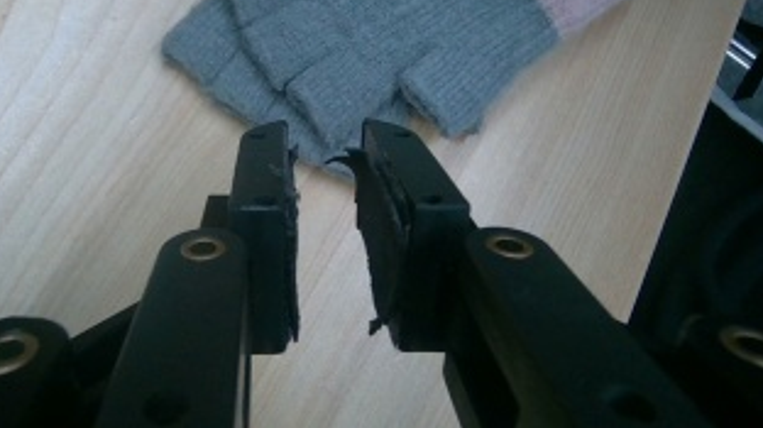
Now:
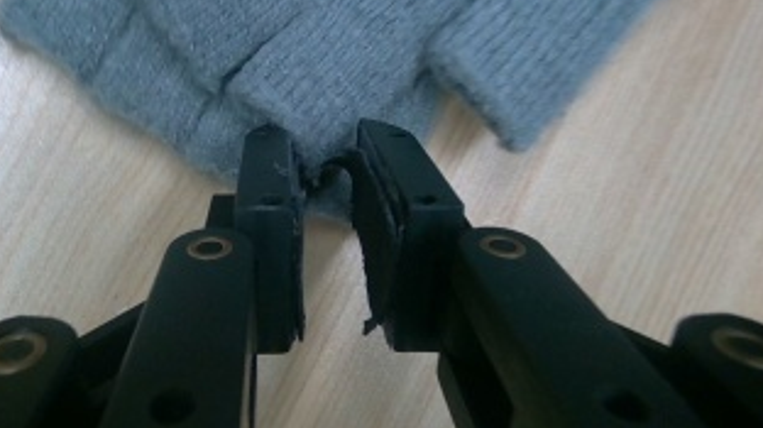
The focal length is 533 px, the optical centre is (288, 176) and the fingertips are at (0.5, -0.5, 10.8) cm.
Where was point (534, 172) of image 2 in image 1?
[465, 165]
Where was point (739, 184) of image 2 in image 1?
[592, 190]
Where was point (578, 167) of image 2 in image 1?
[490, 168]
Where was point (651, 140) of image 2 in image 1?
[535, 158]
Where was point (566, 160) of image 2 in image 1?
[483, 162]
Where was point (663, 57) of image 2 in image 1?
[541, 111]
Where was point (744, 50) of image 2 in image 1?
[591, 111]
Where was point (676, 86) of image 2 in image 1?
[549, 128]
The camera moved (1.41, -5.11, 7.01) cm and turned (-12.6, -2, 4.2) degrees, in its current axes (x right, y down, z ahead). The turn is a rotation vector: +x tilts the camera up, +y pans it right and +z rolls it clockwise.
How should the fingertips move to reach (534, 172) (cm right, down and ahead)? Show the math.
Same point in image 1: (465, 165)
Lens distortion: small
Corrected for the turn = (465, 165) rotated by (12.6, 2, -4.2) degrees = (486, 30)
Shift in y = 30 - 172 = -142 px
Pixels from centre = 30 - 176 = -146 px
Depth = (focal length × move down - pixels from centre × move ahead) / shift = (533 × (-5.11) - (-146) × 7.01) / (-142) = (-2723.63 - (-1023.46)) / (-142) = -1700.17 / (-142) = 12.0 cm
Right of the camera = (x - centre x) × depth / focal length = (534 - 288) × 12.0 / 533 = 5.5 cm
Down from the camera = (y - centre y) × depth / focal length = (172 - 176) × 12.0 / 533 = -0.1 cm
Offset = (right, down, depth) - fingertips = (5.5, -0.1, 12.0) - (0.5, -0.5, 10.8) = (5.0, 0.4, 1.2) cm
Would the fingertips close on that exact spot? no
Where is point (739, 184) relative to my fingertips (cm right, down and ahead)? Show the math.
Same point in image 1: (592, 190)
Lens distortion: small
Corrected for the turn = (592, 190) rotated by (12.6, 2, -4.2) degrees = (621, 46)
Shift in y = 46 - 184 = -138 px
Pixels from centre = 46 - 176 = -130 px
Depth = (focal length × move down - pixels from centre × move ahead) / shift = (533 × (-5.11) - (-130) × 7.01) / (-138) = (-2723.63 - (-911.3)) / (-138) = -1812.33 / (-138) = 13.1 cm
Right of the camera = (x - centre x) × depth / focal length = (739 - 288) × 13.1 / 533 = 11.1 cm
Down from the camera = (y - centre y) × depth / focal length = (184 - 176) × 13.1 / 533 = 0.2 cm
Offset = (right, down, depth) - fingertips = (11.1, 0.2, 13.1) - (0.5, -0.5, 10.8) = (10.6, 0.7, 2.3) cm
Would the fingertips close on that exact spot? no
